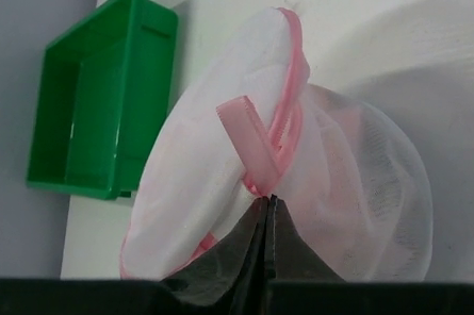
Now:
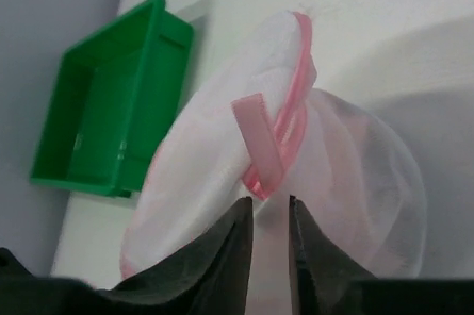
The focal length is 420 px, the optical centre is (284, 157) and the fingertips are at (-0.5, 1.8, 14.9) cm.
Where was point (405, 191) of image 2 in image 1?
[406, 180]
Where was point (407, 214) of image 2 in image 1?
[412, 204]
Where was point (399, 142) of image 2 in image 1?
[396, 129]
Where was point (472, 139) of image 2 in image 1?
[473, 116]
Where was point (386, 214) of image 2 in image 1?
[389, 207]
